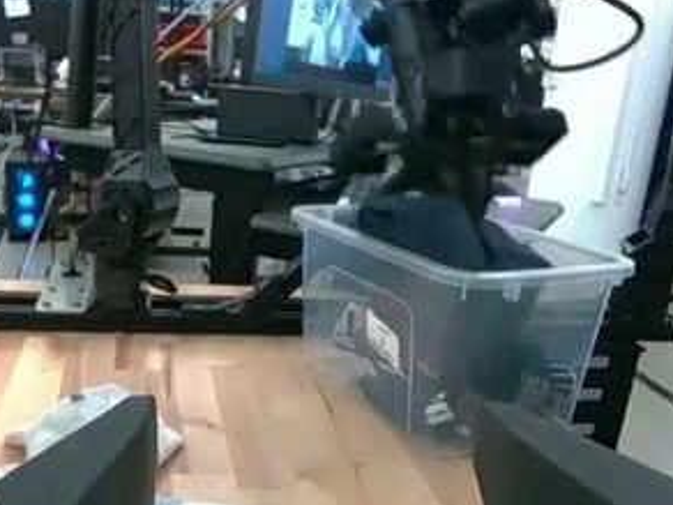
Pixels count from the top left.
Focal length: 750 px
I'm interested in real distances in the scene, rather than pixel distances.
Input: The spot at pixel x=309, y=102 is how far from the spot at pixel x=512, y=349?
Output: A string stretched from the spot at pixel x=512, y=349 to the spot at pixel x=309, y=102 would measure 0.670m.
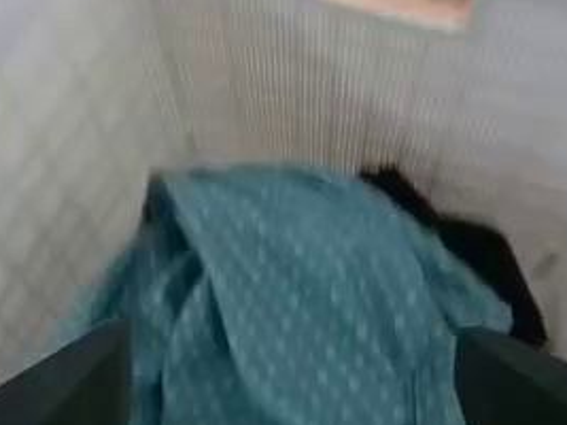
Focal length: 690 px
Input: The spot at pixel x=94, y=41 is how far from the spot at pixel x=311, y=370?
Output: A string stretched from the spot at pixel x=311, y=370 to the spot at pixel x=94, y=41 would measure 0.216m.
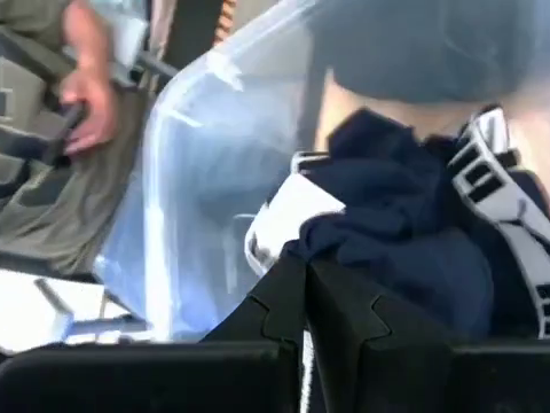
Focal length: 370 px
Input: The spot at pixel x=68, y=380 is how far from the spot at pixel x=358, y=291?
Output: A string stretched from the spot at pixel x=358, y=291 to the spot at pixel x=68, y=380 would measure 0.056m.
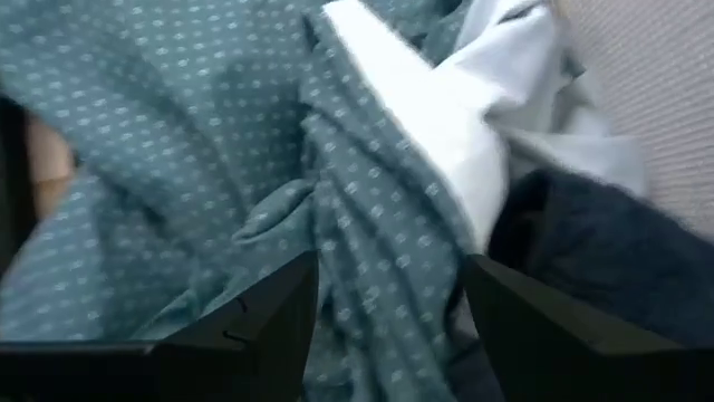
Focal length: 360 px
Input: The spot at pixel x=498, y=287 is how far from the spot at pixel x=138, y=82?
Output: A string stretched from the spot at pixel x=138, y=82 to the spot at pixel x=498, y=287 would measure 0.188m.
